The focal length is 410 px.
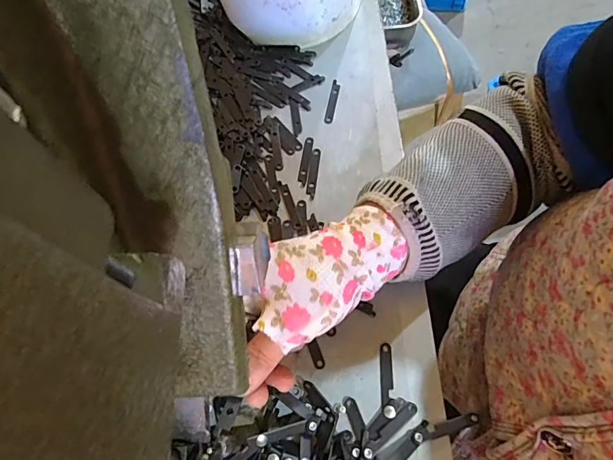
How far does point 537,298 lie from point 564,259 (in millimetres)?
36

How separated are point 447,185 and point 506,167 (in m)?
0.05

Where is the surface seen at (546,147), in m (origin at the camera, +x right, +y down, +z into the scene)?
(0.169, -0.058, 0.290)

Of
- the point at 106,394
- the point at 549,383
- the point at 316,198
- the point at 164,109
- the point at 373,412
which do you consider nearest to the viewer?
the point at 106,394

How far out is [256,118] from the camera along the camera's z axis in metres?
0.42

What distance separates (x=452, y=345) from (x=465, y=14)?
1553 mm

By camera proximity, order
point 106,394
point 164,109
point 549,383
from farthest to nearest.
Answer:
1. point 549,383
2. point 164,109
3. point 106,394

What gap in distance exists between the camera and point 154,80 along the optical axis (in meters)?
0.10

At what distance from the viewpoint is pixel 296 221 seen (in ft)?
1.22

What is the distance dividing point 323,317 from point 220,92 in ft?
0.98

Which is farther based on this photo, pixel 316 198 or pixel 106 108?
pixel 316 198

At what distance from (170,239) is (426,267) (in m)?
0.20

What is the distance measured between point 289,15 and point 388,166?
18.7cm

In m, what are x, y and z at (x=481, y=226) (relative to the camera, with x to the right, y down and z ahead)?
(0.128, -0.002, 0.301)

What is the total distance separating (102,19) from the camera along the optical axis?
96 millimetres

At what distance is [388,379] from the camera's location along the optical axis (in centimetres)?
31.4

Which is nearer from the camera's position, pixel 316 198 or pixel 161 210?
pixel 161 210

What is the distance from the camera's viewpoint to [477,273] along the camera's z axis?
0.45 meters

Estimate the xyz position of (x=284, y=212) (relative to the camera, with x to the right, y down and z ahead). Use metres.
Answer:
(-0.020, -0.016, 0.377)

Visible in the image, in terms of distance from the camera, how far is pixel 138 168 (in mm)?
117

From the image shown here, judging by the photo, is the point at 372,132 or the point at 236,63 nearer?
the point at 372,132

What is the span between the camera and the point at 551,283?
0.25 meters

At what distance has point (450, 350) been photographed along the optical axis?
424 millimetres
